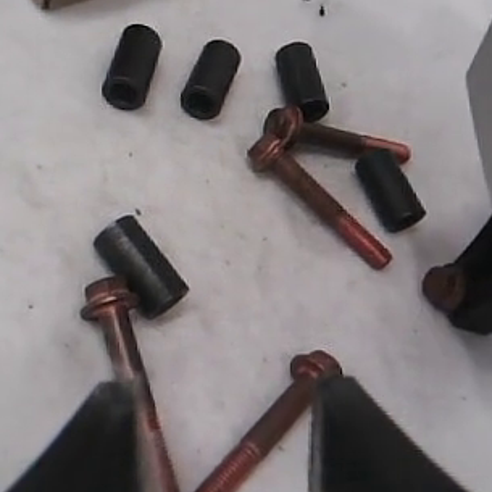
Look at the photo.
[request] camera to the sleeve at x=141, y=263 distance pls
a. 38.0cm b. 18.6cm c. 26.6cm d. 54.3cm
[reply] c
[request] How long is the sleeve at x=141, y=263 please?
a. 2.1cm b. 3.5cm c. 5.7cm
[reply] b
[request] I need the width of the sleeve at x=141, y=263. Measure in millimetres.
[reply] 16mm
